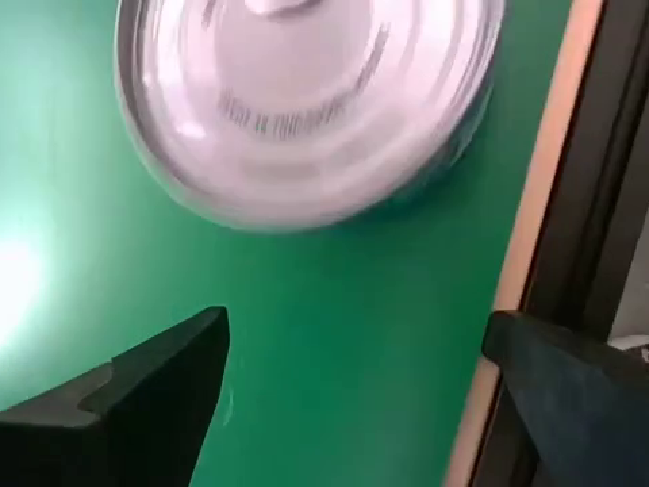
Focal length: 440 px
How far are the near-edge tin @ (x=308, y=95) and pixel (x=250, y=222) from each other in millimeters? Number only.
26
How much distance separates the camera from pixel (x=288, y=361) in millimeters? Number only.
119
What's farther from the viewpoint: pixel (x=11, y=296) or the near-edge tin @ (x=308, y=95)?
pixel (x=11, y=296)
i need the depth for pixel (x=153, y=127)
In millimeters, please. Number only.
92
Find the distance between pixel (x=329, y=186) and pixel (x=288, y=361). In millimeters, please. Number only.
60
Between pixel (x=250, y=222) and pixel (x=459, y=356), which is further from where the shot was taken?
pixel (x=459, y=356)
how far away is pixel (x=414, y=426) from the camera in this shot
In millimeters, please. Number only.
108
